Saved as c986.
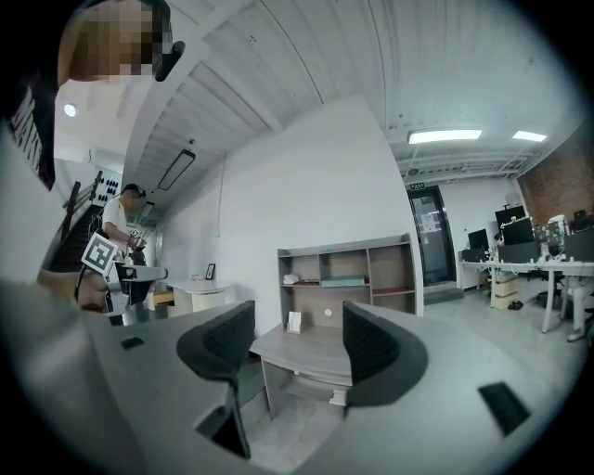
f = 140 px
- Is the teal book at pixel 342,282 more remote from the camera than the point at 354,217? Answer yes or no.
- no
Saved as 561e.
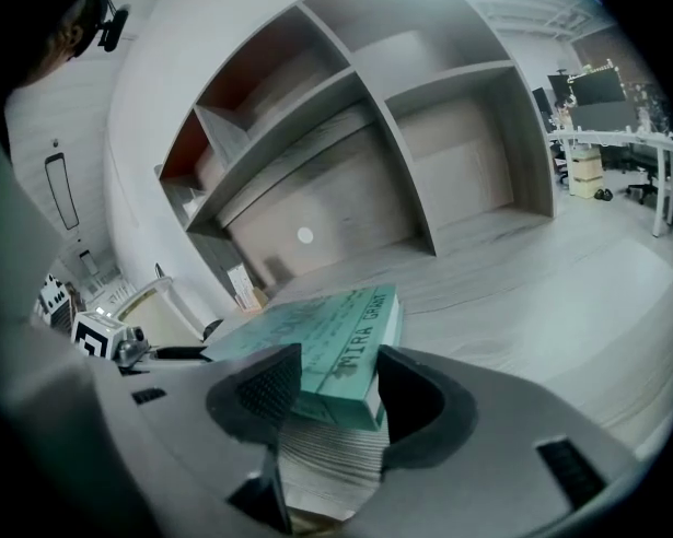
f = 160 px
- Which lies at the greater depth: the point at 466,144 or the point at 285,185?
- the point at 285,185
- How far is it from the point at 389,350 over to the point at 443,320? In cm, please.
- about 11.5 cm
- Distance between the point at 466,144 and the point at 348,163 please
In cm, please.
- about 26.3 cm
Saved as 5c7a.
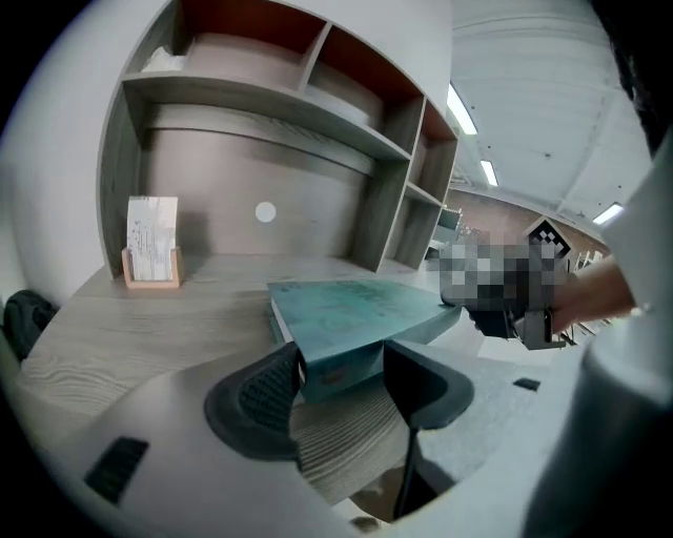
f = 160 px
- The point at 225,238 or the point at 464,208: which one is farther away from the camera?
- the point at 464,208
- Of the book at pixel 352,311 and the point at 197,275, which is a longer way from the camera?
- the point at 197,275
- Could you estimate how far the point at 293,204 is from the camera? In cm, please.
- about 37.7 cm
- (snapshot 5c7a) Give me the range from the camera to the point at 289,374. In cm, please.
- about 7.5 cm
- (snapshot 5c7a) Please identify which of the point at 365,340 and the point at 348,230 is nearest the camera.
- the point at 365,340
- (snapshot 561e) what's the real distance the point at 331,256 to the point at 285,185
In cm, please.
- about 23.2 cm
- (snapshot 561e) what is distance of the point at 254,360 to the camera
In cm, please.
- about 7.2 cm
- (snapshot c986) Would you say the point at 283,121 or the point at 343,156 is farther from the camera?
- the point at 283,121
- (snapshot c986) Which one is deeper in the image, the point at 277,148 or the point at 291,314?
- the point at 277,148
